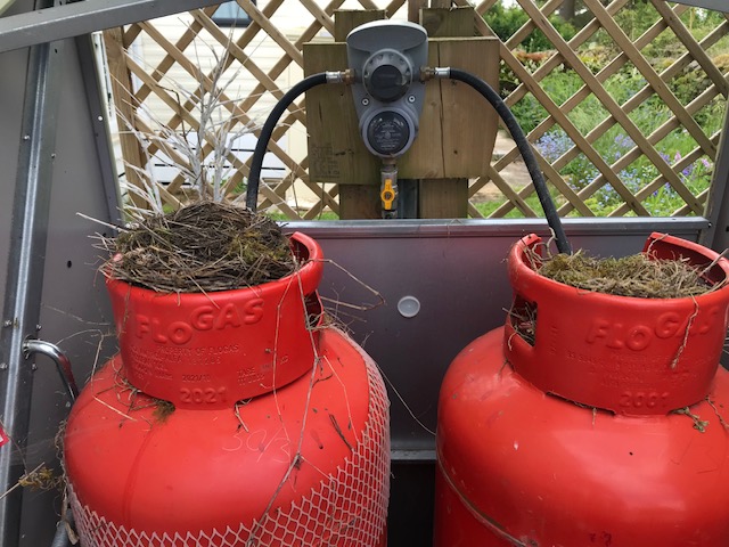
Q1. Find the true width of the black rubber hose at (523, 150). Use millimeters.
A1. about 15mm

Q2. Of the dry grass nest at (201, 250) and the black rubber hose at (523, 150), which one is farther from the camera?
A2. the black rubber hose

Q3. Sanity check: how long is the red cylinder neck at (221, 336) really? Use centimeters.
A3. about 22.3cm

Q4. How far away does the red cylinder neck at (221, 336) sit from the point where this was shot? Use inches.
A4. about 36.8in

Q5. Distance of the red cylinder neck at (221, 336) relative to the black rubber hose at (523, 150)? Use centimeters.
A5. about 54.4cm

